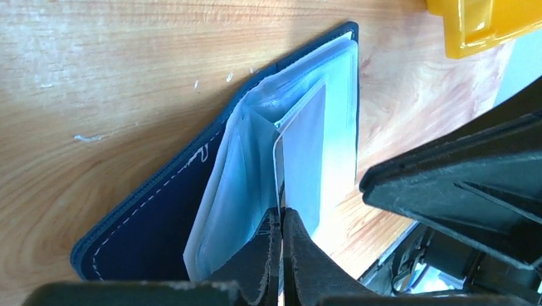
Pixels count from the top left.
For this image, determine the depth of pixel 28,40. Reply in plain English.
Pixel 28,40 sits 8.3 cm from the camera.
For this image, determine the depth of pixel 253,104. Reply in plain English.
Pixel 253,104 sits 13.3 cm from the camera.
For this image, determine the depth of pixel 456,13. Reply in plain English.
Pixel 456,13 sits 20.2 cm from the camera.
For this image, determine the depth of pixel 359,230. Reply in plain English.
Pixel 359,230 sits 29.5 cm from the camera.
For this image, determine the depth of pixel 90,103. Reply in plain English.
Pixel 90,103 sits 9.7 cm from the camera.
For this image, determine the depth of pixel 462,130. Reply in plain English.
Pixel 462,130 sits 14.3 cm from the camera.
